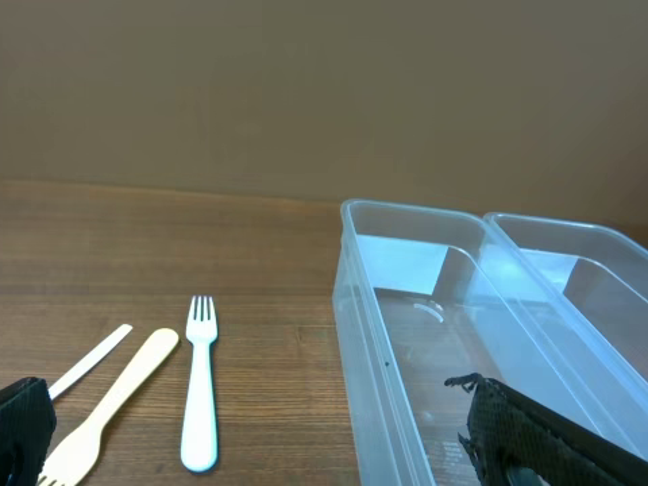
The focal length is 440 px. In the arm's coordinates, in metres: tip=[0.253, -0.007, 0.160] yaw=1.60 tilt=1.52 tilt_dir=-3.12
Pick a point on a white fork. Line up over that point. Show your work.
White fork: pixel (200, 413)
Spot straight below the gripper: below the image
Offset right in the image ≈ -0.022 m
Offset up in the image ≈ 0.133 m
Image right, in the arm's axes = (cos(yaw), sin(yaw)) = (cos(1.60), sin(1.60)) = (-0.029, 1.000)
Image up, in the arm's axes = (-sin(yaw), cos(yaw)) = (-1.000, -0.029)
Move = offset right × image right + offset up × image up = -0.022 × (-0.029, 1.000) + 0.133 × (-1.000, -0.029) = (-0.132, -0.026) m
New position = tip + move = (0.253, -0.007) + (-0.132, -0.026) = (0.121, -0.033) m
Distance to move = √((-0.132)² + (-0.026)²) = 0.135 m
Lined up before the move (within 0.02 m)? 0.135 ≥ 0.02, so no
